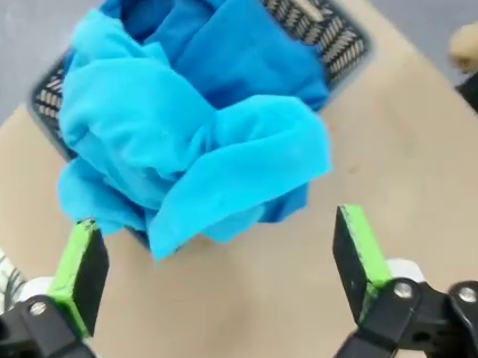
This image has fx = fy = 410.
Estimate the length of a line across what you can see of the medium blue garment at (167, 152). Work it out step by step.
True size ≈ 22.0 cm
Opposite edges: (62, 106), (296, 209)
Apparent size = √((296 − 62)² + (209 − 106)²) = 256 px
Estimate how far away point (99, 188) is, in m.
0.362
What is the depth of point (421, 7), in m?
1.431
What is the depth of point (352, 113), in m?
0.504
